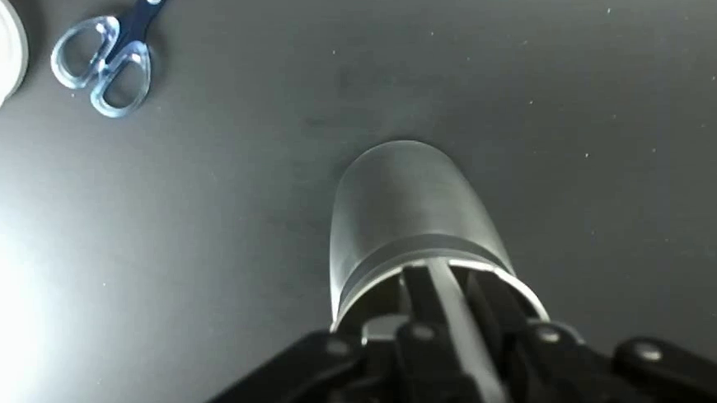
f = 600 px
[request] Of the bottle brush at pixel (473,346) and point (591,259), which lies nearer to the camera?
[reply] The bottle brush at pixel (473,346).
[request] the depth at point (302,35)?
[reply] 40.5 centimetres.
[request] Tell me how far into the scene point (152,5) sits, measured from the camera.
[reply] 39.4 centimetres.
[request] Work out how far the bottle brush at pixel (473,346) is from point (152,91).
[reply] 34.3 centimetres.
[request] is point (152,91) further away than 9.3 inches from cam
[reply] Yes.
